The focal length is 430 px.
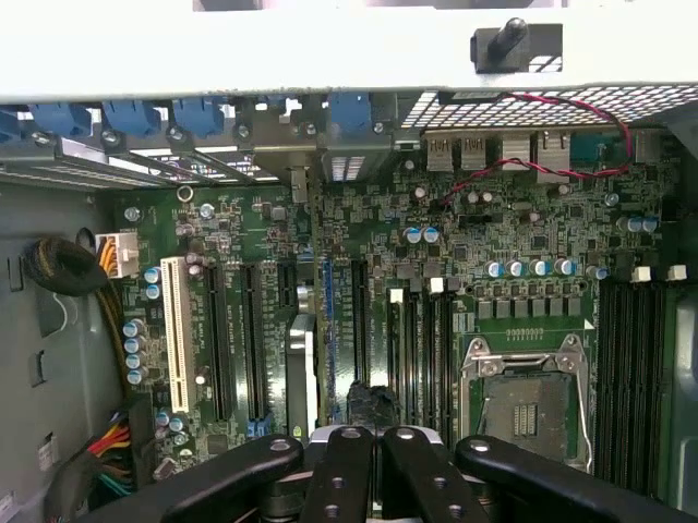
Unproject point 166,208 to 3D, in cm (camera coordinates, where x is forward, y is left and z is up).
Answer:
(23.8, 10.1, 3.2)

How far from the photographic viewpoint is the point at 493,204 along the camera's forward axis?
0.791 feet

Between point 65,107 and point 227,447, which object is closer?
point 65,107

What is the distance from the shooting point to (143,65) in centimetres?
8.8

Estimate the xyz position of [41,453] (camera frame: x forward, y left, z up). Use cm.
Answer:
(18.6, 13.4, -8.2)

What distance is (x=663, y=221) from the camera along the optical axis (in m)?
0.24

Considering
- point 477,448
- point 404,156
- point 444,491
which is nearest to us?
point 444,491

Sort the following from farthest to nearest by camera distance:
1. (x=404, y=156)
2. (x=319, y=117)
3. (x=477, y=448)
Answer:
(x=404, y=156), (x=319, y=117), (x=477, y=448)

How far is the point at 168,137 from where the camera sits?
12.9 centimetres

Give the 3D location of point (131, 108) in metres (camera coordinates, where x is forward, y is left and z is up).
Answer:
(0.115, 0.059, 0.043)

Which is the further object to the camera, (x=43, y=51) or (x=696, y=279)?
(x=696, y=279)

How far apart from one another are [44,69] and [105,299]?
170 mm

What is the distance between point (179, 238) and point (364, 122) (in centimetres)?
15.6

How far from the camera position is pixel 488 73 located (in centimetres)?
9.0

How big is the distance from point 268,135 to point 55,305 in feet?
0.46

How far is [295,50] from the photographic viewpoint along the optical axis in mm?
88

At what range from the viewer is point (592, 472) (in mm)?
257

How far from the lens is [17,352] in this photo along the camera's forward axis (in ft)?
0.57

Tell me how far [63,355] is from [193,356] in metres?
0.06

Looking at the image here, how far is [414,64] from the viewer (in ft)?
0.29

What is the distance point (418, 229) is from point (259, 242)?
8.9cm

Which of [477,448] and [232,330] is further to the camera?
[232,330]

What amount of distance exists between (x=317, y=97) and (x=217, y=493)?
0.348 feet
